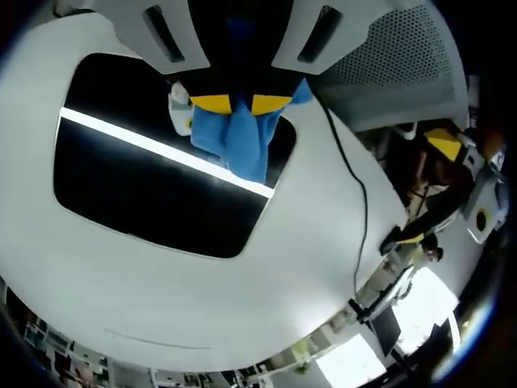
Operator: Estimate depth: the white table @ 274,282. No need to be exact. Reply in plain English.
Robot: Roughly 23 cm from the viewpoint.
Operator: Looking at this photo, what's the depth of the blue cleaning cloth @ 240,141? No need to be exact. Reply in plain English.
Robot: Depth: 11 cm.
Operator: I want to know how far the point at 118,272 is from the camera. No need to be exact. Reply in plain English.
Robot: Roughly 15 cm.
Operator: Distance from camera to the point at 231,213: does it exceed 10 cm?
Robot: yes
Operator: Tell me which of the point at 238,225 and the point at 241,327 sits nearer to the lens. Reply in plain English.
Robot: The point at 238,225 is nearer the lens.
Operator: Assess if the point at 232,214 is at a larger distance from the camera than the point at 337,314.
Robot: no
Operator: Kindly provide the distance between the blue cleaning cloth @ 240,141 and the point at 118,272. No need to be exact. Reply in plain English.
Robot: 21 cm or so.
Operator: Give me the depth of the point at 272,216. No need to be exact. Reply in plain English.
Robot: The depth is 18 cm.
